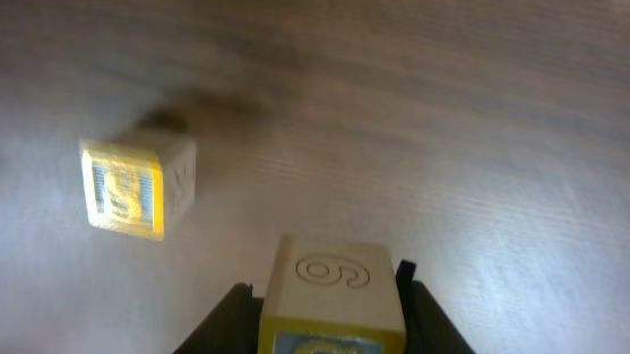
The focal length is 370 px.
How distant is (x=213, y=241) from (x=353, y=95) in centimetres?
9.4

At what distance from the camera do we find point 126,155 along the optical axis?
124 millimetres

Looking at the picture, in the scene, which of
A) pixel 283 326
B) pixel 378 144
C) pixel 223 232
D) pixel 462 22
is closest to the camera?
pixel 283 326

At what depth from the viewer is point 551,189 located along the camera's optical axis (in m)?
0.146

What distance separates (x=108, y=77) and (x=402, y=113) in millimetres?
117

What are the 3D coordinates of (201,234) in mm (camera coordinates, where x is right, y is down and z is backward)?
(-53, 27, -171)

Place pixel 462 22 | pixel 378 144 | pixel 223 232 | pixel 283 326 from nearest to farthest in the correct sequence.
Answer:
1. pixel 283 326
2. pixel 462 22
3. pixel 378 144
4. pixel 223 232

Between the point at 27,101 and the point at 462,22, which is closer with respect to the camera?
the point at 462,22

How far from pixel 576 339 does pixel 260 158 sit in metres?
0.169

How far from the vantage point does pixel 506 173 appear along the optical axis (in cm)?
14.5

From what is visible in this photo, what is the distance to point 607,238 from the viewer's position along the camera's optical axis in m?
0.152

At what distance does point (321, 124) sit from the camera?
5.65 inches

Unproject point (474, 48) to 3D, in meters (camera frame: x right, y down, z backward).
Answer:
(0.055, -0.045, -0.127)

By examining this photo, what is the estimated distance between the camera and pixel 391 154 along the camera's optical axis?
5.74 inches

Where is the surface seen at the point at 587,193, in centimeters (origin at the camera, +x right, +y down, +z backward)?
(10.6, 0.7, -14.5)

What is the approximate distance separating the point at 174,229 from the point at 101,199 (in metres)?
0.046

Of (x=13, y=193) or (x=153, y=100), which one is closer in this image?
(x=153, y=100)

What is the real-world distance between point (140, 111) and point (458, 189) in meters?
0.133

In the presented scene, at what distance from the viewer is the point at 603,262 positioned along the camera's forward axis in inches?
6.18

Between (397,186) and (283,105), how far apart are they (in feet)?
0.185

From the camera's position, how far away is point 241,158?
15.3 cm

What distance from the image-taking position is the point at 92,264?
18.6 centimetres
